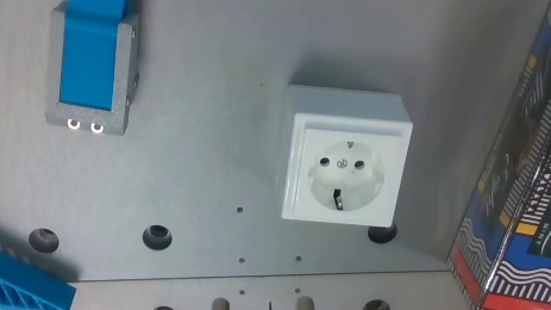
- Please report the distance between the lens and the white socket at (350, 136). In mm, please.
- About 365 millimetres from the camera.
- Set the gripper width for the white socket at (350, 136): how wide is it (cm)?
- I'd put it at 6.2 centimetres.
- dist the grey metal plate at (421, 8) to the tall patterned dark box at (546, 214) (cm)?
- My estimate is 12.5 centimetres.
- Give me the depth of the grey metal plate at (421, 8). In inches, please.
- I'd estimate 15.2 inches.
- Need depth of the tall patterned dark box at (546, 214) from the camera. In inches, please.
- 14.8 inches.
